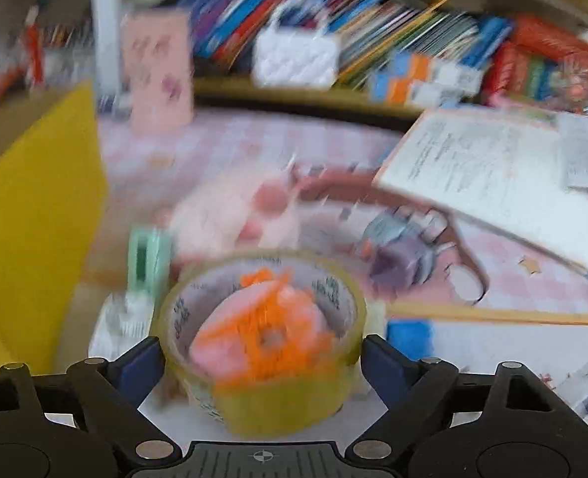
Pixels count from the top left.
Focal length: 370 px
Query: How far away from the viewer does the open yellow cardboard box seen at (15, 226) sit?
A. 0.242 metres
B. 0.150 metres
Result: B
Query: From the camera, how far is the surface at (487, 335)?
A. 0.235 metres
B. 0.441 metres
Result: A
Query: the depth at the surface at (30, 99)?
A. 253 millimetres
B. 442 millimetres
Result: A
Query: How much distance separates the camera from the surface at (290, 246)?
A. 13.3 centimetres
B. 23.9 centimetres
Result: B
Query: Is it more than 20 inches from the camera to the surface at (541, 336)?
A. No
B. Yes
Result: A
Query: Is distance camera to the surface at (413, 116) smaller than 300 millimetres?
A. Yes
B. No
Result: B
